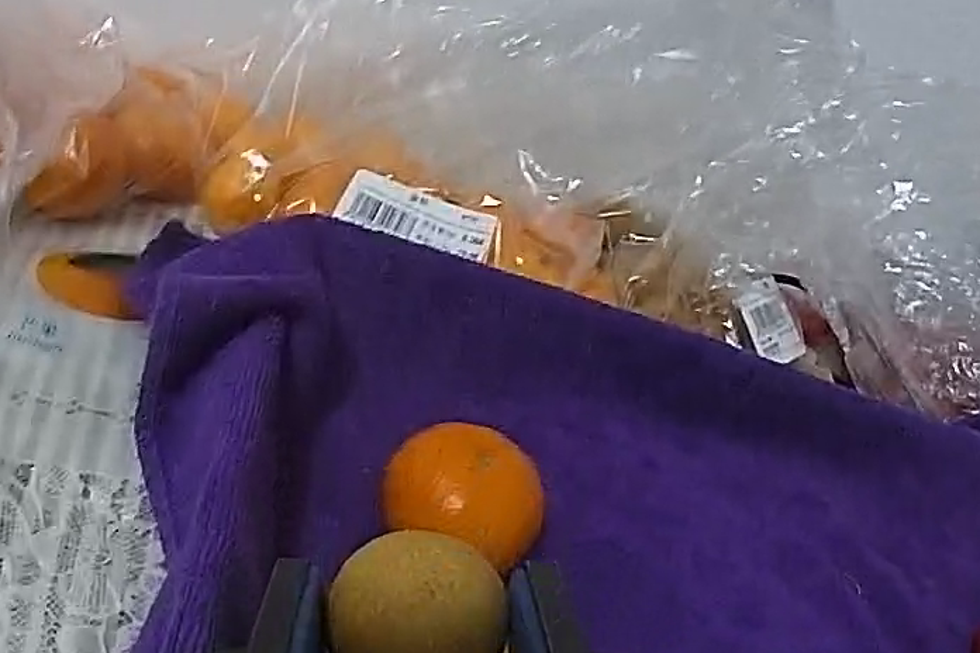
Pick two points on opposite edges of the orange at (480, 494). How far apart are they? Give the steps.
Real span: about 4.0 cm
Edge pixels: (391, 458), (542, 519)
Apparent span = sqrt((542 - 391)^2 + (519 - 458)^2) = 163 px
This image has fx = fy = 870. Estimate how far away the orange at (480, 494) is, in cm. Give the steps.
Depth = focal length * real span / apparent span = 870 * 4.0 / 163 = 21.3 cm
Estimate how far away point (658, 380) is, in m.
0.294
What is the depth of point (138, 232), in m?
0.300
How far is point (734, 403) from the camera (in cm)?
30.1
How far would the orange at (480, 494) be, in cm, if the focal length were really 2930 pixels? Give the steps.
Depth = focal length * real span / apparent span = 2930 * 4.0 / 163 = 71.9 cm
